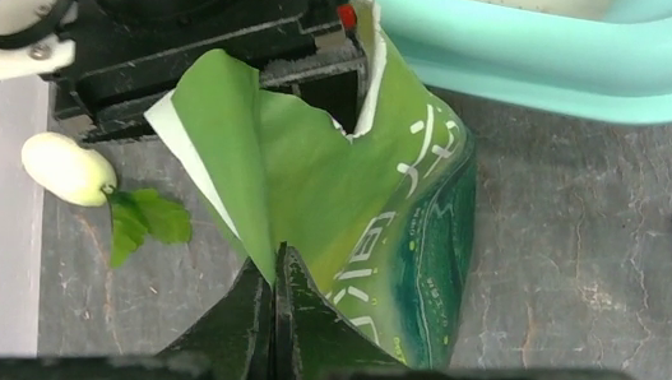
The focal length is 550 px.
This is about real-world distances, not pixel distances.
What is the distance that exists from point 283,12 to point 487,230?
28.0 centimetres

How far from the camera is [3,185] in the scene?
1.869 feet

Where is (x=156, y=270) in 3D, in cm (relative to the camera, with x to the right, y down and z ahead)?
(-17.9, 8.0, 53.1)

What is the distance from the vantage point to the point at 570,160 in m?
0.368

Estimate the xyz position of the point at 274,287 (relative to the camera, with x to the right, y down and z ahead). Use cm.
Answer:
(-1.3, 2.0, 11.2)

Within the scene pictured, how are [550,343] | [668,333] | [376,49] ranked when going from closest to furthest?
[376,49] < [668,333] < [550,343]

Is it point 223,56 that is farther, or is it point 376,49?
point 376,49

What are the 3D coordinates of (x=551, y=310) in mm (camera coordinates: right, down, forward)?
(141, 80, 377)

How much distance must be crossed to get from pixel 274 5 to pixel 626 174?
0.284 m

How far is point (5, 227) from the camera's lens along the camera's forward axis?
58.0cm

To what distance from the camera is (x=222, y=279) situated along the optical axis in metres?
0.495

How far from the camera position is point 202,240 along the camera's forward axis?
503mm

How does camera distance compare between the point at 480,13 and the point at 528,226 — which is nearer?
the point at 480,13

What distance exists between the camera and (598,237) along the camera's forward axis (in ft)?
1.192

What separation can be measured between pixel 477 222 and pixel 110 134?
0.284 metres

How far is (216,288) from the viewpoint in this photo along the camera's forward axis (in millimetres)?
498

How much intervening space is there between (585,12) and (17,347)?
65.5 centimetres

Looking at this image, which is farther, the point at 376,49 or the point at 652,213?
the point at 652,213

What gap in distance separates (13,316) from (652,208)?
63.0 cm

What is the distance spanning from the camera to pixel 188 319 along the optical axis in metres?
0.515

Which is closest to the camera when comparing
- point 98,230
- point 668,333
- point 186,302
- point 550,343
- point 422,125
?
point 422,125

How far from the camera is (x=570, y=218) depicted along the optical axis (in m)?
0.369

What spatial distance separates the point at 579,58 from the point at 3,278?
1.981ft
